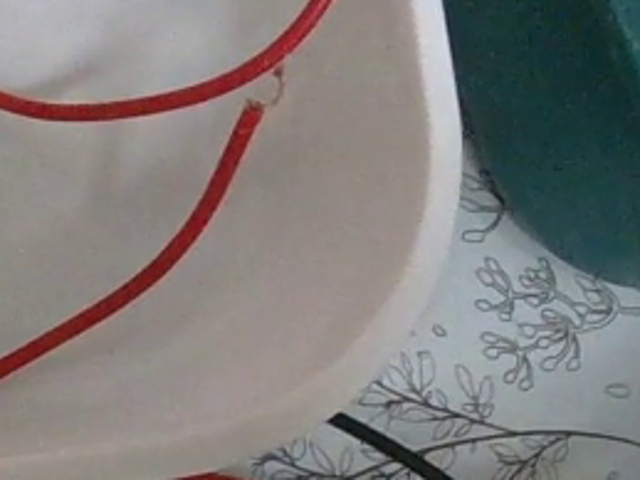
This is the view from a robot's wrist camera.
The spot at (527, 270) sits 23 cm from the camera.
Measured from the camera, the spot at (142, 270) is 18 cm away.
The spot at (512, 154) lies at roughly 21 cm from the camera.
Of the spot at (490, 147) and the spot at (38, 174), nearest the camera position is the spot at (38, 174).
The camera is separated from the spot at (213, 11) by 20 cm.
